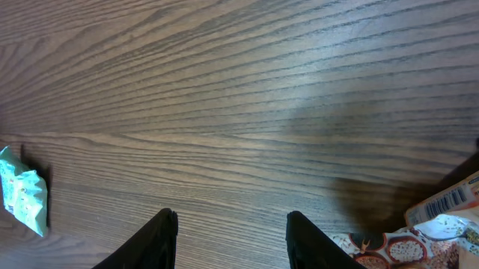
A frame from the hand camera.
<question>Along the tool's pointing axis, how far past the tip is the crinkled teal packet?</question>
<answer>188 mm</answer>
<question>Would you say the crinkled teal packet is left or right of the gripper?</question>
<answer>Left</answer>
